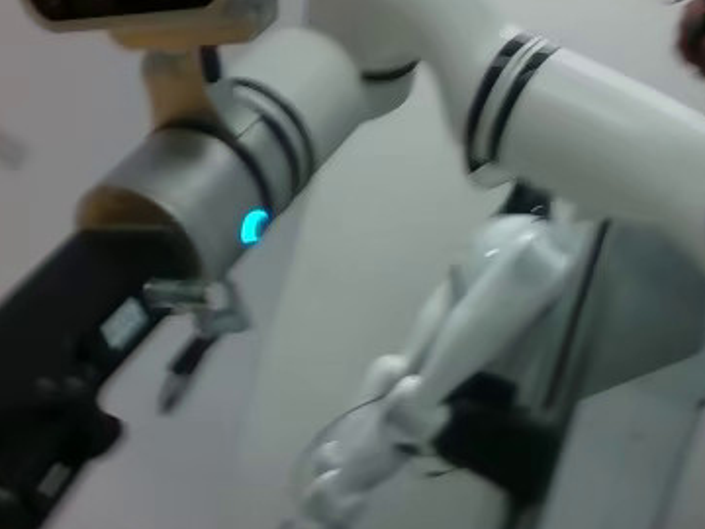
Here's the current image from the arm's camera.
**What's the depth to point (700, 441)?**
Approximately 2.66m.

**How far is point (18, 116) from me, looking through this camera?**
0.79m.

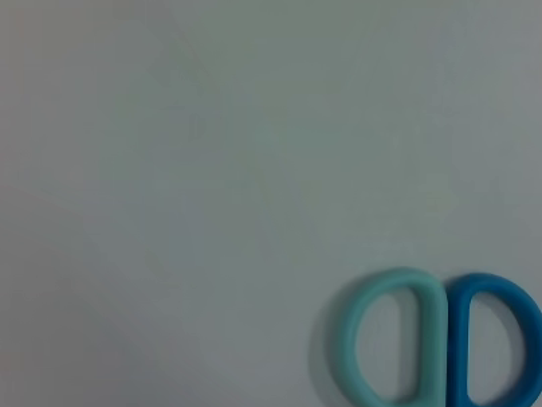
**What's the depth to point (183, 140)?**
Approximately 0.19m.

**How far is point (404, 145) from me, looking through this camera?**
0.20m.

